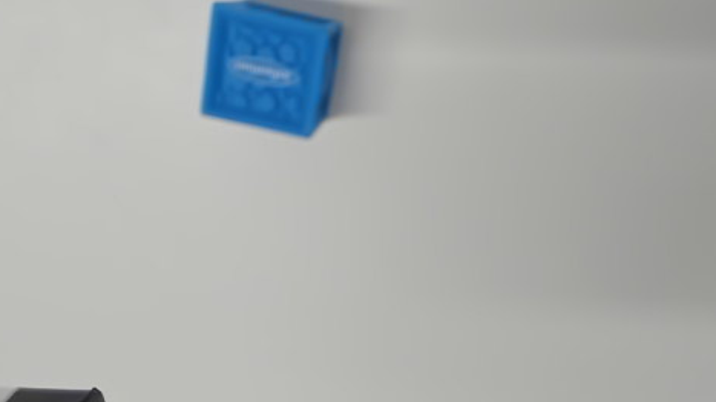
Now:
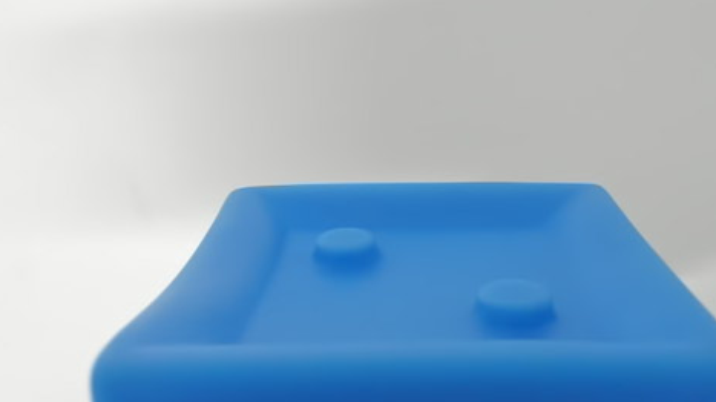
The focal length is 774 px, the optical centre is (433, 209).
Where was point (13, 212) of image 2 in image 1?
[109, 9]
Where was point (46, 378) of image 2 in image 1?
[104, 88]
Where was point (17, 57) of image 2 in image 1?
out of view
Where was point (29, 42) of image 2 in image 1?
out of view
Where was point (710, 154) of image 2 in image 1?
[404, 48]
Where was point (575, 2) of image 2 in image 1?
out of view
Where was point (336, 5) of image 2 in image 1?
out of view
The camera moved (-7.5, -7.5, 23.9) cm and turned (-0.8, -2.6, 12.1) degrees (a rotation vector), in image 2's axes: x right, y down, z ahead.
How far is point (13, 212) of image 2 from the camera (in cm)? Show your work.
Match in image 1: (109, 9)
Lens distortion: small
Without the rotation = (109, 9) rotated by (0.8, 2.6, -12.1) degrees = (113, 69)
Disparity in y = 69 - 212 = -143 px
Pixels from centre = 69 - 209 = -140 px
Depth = (focal length * move down - pixels from centre * move ahead) / disparity = (774 * (-7.5) - (-140) * 23.9) / (-143) = (-5805 - (-3346)) / (-143) = -2459 / (-143) = 17.2 cm
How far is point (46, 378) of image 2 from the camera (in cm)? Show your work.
Match in image 1: (104, 88)
Lens distortion: small
Without the rotation = (104, 88) rotated by (0.8, 2.6, -12.1) degrees = (125, 146)
Disparity in y = 146 - 378 = -232 px
Pixels from centre = 146 - 209 = -63 px
Depth = (focal length * move down - pixels from centre * move ahead) / disparity = (774 * (-7.5) - (-63) * 23.9) / (-232) = (-5805 - (-1505.7)) / (-232) = -4299.3 / (-232) = 18.5 cm
